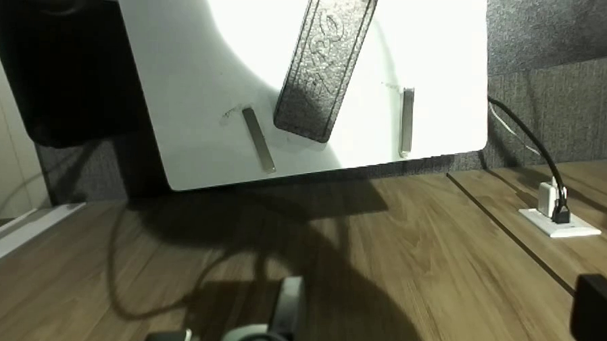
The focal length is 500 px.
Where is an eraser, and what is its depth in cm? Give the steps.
Location: (326, 67)
Opposite edges: (294, 53), (353, 72)
Apparent span = sqrt((353 - 294)^2 + (72 - 53)^2) = 62 px
True span ≈ 5.1 cm
Depth = focal length * true span / apparent span = 500 * 5.1 / 62 = 41.1 cm
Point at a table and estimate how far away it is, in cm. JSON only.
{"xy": [190, 115], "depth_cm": 44.6}
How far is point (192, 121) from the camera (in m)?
0.448
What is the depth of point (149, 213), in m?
1.128
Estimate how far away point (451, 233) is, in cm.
85.8
